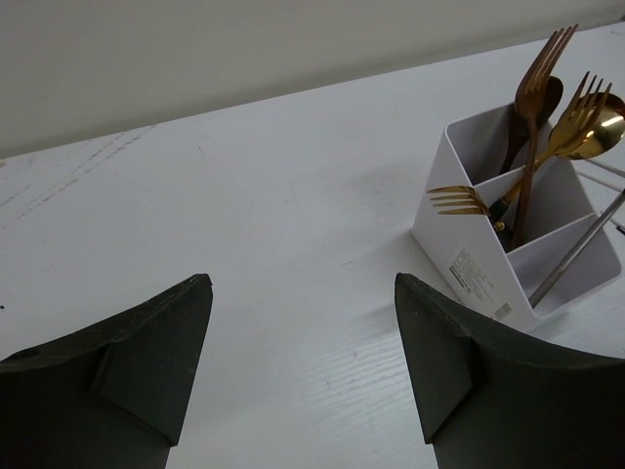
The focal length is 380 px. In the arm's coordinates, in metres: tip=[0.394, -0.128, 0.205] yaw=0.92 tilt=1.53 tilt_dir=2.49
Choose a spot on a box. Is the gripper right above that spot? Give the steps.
Box: pixel (493, 280)
Going straight down, the gripper lands at: (306, 403)
Error right in the picture ~ 0.145 m
Error up in the picture ~ 0.074 m
Picture right, in the arm's axes = (cos(yaw), sin(yaw)) = (cos(0.92), sin(0.92)) = (0.606, 0.796)
Picture up, in the arm's axes = (-sin(yaw), cos(yaw)) = (-0.796, 0.606)
Move = error right * picture right + error up * picture up = 0.145 * (0.606, 0.796) + 0.074 * (-0.796, 0.606) = (0.029, 0.160) m
Target = tip + move = (0.394, -0.128) + (0.029, 0.160) = (0.423, 0.032) m
Length of the move = sqrt(0.029**2 + 0.160**2) = 0.163 m
Lined up (within 0.02 m)? 0.163 >= 0.02, so no
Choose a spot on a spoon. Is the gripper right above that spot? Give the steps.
Spoon: pixel (518, 127)
Going straight down, the gripper lands at: (306, 403)
Error right in the picture ~ 0.172 m
Error up in the picture ~ 0.183 m
Picture right, in the arm's axes = (cos(yaw), sin(yaw)) = (cos(0.92), sin(0.92)) = (0.606, 0.796)
Picture up, in the arm's axes = (-sin(yaw), cos(yaw)) = (-0.796, 0.606)
Move = error right * picture right + error up * picture up = 0.172 * (0.606, 0.796) + 0.183 * (-0.796, 0.606) = (-0.041, 0.248) m
Target = tip + move = (0.394, -0.128) + (-0.041, 0.248) = (0.353, 0.120) m
Length of the move = sqrt((-0.041)**2 + 0.248**2) = 0.251 m
Lined up (within 0.02 m)? 0.251 >= 0.02, so no
